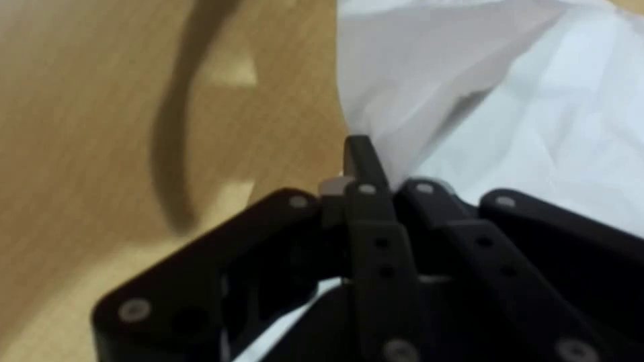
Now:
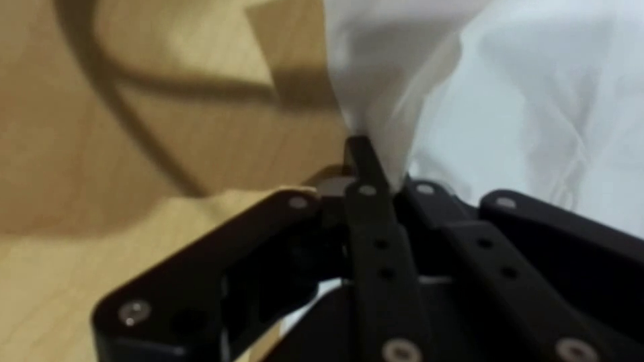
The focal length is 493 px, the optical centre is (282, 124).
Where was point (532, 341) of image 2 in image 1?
on the gripper
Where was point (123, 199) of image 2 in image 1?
[29, 110]
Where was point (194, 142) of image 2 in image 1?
[102, 72]
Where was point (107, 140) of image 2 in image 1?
[28, 53]
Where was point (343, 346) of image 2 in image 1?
on the gripper
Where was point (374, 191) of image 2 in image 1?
on the gripper
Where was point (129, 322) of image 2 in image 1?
on the gripper
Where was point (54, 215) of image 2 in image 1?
out of view
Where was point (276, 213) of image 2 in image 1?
on the gripper
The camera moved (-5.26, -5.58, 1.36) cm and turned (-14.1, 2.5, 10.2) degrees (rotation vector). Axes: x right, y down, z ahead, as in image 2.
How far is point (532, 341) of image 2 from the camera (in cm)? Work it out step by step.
Match in image 1: it moves with the camera, so can't triangulate
Depth ≈ 7.2 cm
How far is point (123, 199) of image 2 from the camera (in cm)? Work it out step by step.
Match in image 1: (29, 110)
Lens distortion: small
Without the rotation = (29, 110) rotated by (14.1, -2.5, -10.2) degrees = (-16, 34)
Shift in y = 34 - 199 = -165 px
Pixels from centre = 34 - 124 = -90 px
Depth = (focal length · move down - pixels from centre · move ahead) / shift = (493 · (-5.58) - (-90) · 1.36) / (-165) = (-2750.94 - (-122.4)) / (-165) = -2628.54 / (-165) = 15.9 cm
